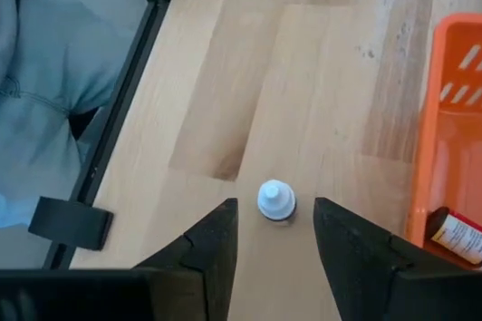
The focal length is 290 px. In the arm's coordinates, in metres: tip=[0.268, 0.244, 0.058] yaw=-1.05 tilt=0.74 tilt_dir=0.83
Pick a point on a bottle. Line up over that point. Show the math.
Bottle: pixel (274, 200)
Going straight down, the gripper lands at: (285, 218)
Gap right in the picture ≈ -0.002 m
Gap up in the picture ≈ 0.006 m
Picture right, in the arm's axes = (cos(yaw), sin(yaw)) = (cos(-1.05), sin(-1.05)) = (0.498, -0.867)
Picture up, in the arm's axes = (-sin(yaw), cos(yaw)) = (0.867, 0.498)
Move = gap right × picture right + gap up × picture up = -0.002 × (0.498, -0.867) + 0.006 × (0.867, 0.498) = (0.004, 0.005) m
Target = tip + move = (0.268, 0.244) + (0.004, 0.005) = (0.272, 0.249) m
Length of the move = √(0.004² + 0.005²) = 0.006 m
Already lined up (within 0.02 m)? 0.006 < 0.02, so yes
